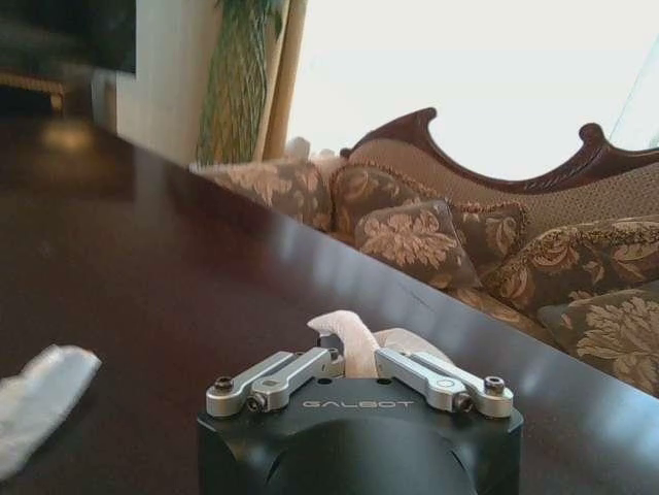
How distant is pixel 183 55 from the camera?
2.49 metres

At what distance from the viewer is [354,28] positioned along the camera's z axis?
2.27 meters

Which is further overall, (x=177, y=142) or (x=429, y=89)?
(x=177, y=142)

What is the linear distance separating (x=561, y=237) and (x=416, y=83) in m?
1.31

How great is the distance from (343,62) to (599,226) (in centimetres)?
173.5

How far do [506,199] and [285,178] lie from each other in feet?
2.52

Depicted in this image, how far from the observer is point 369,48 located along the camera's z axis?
2.25 meters

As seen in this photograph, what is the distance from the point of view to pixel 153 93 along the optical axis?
244.8 centimetres

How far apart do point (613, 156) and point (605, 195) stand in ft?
0.43

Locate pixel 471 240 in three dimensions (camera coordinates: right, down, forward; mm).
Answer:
(479, -33, 1320)

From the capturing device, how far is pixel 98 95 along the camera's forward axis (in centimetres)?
233.6

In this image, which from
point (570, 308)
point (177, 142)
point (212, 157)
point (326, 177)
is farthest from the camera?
point (177, 142)

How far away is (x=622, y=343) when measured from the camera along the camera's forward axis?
3.081ft

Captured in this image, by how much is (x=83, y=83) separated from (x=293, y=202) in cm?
168.6

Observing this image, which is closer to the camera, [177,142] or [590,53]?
[590,53]

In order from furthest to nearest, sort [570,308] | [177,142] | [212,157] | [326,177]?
[177,142], [212,157], [326,177], [570,308]

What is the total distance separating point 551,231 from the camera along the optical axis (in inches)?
47.43

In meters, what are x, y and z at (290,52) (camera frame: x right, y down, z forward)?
(-0.209, -1.214, 2.451)

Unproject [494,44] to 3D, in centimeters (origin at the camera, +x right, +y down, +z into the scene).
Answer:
(80.3, -97.4, 189.0)

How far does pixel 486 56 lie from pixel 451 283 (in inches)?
52.76

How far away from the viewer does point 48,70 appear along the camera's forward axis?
2100 millimetres

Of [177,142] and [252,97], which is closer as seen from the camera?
[252,97]

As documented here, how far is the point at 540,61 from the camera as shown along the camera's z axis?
1808 millimetres
